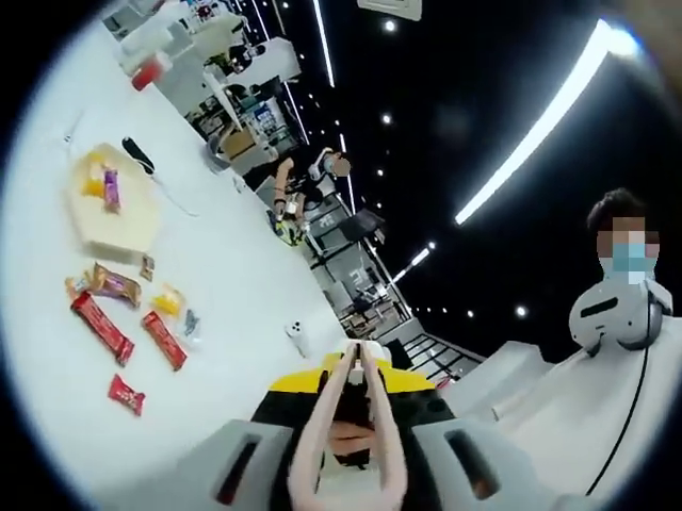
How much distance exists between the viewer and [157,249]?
0.957 ft

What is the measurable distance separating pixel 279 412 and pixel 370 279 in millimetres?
6150

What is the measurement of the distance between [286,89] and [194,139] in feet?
19.282

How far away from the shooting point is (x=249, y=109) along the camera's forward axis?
2838 millimetres

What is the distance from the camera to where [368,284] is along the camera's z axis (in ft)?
20.171

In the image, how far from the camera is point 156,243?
0.294 m

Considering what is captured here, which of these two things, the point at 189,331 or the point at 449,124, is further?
the point at 449,124

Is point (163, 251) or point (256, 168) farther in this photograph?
point (256, 168)

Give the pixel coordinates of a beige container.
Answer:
(122, 215)

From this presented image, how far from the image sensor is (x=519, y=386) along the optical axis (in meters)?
1.632

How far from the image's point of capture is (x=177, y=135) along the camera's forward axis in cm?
51.2

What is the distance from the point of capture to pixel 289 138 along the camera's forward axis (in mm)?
5216

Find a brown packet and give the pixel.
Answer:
(113, 283)

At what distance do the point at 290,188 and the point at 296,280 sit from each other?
2.549ft

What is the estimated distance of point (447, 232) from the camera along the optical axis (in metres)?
3.676

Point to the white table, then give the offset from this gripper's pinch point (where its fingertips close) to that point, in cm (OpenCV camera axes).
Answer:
(234, 267), offset (-32.3, -3.9, 46.5)

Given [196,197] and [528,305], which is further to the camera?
[528,305]

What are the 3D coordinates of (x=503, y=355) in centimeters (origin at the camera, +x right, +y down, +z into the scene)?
(211.9, 124.9, 235.0)

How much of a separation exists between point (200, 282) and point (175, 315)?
0.449 ft

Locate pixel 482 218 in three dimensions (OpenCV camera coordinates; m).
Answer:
(1.834, -0.615, 2.652)

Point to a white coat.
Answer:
(624, 319)
